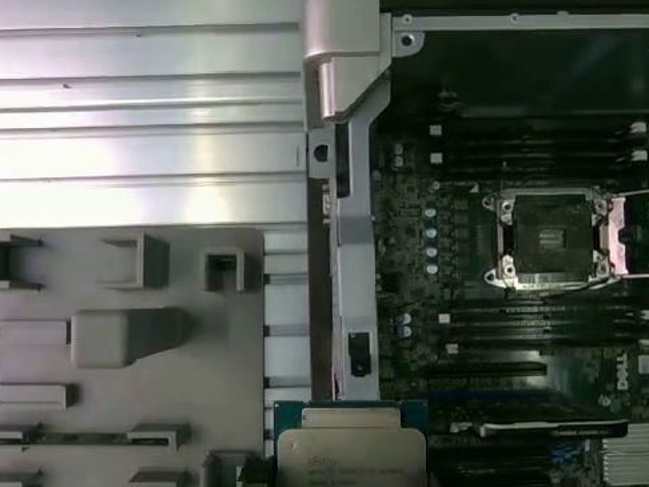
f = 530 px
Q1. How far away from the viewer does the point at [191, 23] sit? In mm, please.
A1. 428mm

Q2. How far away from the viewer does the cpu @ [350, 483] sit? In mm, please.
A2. 141mm

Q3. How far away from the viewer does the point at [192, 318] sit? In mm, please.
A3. 398mm

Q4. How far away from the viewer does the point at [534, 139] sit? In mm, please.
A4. 400mm

